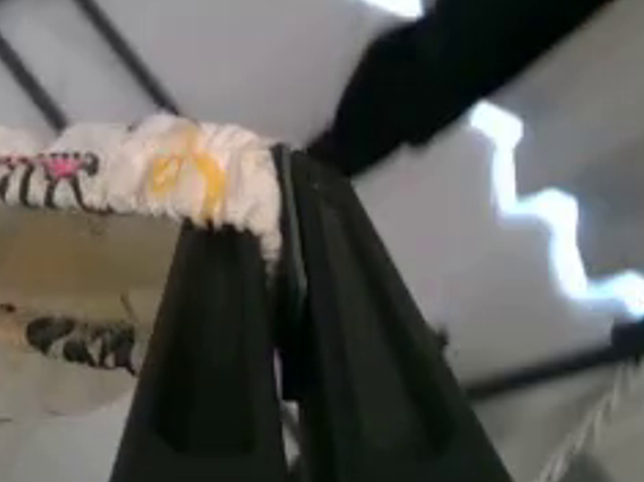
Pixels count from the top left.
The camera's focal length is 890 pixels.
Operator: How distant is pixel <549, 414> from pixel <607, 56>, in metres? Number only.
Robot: 0.69
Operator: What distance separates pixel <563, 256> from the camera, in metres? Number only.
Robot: 1.44
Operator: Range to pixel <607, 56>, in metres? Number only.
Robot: 1.32
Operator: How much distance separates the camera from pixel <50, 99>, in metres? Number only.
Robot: 1.04
